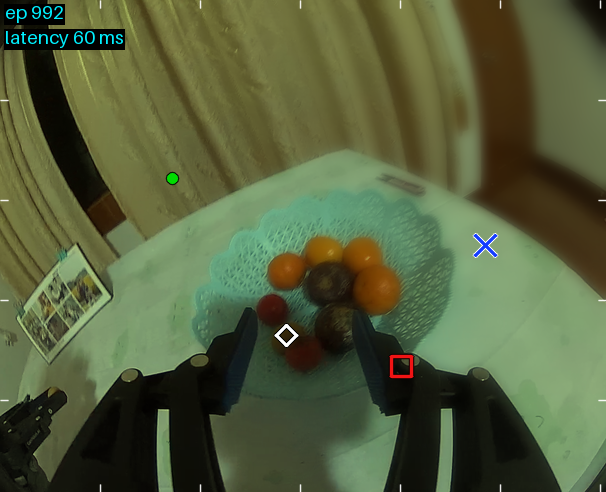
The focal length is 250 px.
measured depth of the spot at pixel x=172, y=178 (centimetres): 58
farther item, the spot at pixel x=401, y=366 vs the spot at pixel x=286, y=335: spot at pixel x=286, y=335
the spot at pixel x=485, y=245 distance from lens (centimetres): 20
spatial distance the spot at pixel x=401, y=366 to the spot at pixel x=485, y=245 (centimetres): 21
